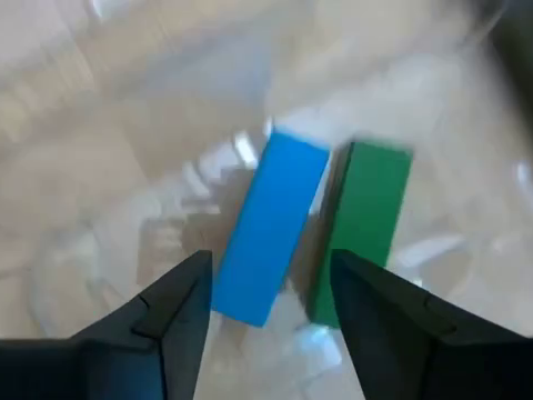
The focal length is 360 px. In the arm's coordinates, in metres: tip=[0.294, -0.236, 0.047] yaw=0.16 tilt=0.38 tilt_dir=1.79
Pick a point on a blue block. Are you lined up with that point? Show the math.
Blue block: at (271, 227)
Going straight down, the gripper lands at: (268, 251)
Offset right in the picture ≈ 0.001 m
Offset up in the picture ≈ 0.010 m
Picture right, in the arm's axes = (cos(yaw), sin(yaw)) = (cos(0.16), sin(0.16)) = (0.987, 0.159)
Picture up, in the arm's axes = (-sin(yaw), cos(yaw)) = (-0.159, 0.987)
Move = offset right * picture right + offset up * picture up = 0.001 * (0.987, 0.159) + 0.010 * (-0.159, 0.987) = (-0.001, 0.010) m
Target = tip + move = (0.294, -0.236) + (-0.001, 0.010) = (0.293, -0.226) m
Distance to move = sqrt((-0.001)^2 + 0.010^2) = 0.010 m
Lined up (within 0.02 m)? 0.010 < 0.02, so yes
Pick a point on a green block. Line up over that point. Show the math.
Green block: at (362, 227)
Going straight down, the gripper lands at: (268, 251)
Offset right in the picture ≈ 0.036 m
Offset up in the picture ≈ 0.009 m
Picture right, in the arm's axes = (cos(yaw), sin(yaw)) = (cos(0.16), sin(0.16)) = (0.987, 0.159)
Picture up, in the arm's axes = (-sin(yaw), cos(yaw)) = (-0.159, 0.987)
Move = offset right * picture right + offset up * picture up = 0.036 * (0.987, 0.159) + 0.009 * (-0.159, 0.987) = (0.034, 0.015) m
Target = tip + move = (0.294, -0.236) + (0.034, 0.015) = (0.328, -0.221) m
Distance to move = sqrt(0.034^2 + 0.015^2) = 0.037 m
Lined up to begin with (within 0.02 m)? 0.037 >= 0.02, so no
